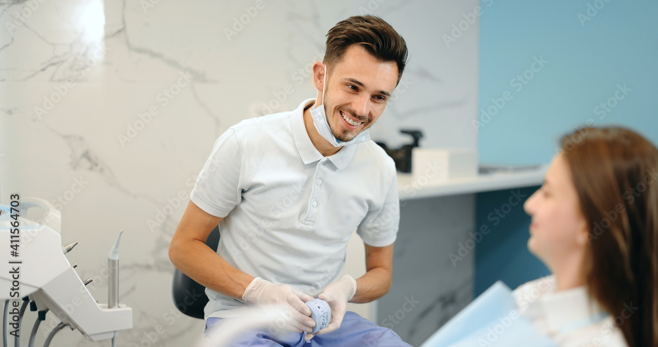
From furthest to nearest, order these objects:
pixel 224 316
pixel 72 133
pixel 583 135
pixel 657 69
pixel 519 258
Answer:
1. pixel 519 258
2. pixel 657 69
3. pixel 72 133
4. pixel 224 316
5. pixel 583 135

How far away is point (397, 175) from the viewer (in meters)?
2.15

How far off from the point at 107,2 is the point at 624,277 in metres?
1.56

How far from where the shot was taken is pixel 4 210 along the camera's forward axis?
3.55 feet

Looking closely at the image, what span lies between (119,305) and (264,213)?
38 centimetres

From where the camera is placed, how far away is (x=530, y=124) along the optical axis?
8.16 feet

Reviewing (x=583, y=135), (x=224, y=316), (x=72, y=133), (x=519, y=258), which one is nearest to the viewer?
(x=583, y=135)

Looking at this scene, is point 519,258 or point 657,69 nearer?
point 657,69

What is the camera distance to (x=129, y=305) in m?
1.76

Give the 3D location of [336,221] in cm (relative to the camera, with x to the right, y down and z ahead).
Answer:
(2, 12, 128)

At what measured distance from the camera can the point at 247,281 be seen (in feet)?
3.85

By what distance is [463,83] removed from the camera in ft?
8.48

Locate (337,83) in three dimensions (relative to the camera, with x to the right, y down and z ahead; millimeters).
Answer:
(20, -214, 1221)

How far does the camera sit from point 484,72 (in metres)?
2.61

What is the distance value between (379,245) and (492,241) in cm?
146

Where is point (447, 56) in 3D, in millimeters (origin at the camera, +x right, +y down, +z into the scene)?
(573, -568, 2488)

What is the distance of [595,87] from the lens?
89.9 inches

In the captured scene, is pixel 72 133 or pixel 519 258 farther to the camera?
pixel 519 258

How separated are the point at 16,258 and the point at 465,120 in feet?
7.07

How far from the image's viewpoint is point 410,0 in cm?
232

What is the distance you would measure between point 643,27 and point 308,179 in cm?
172

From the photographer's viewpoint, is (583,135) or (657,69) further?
(657,69)

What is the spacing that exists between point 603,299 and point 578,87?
187 cm
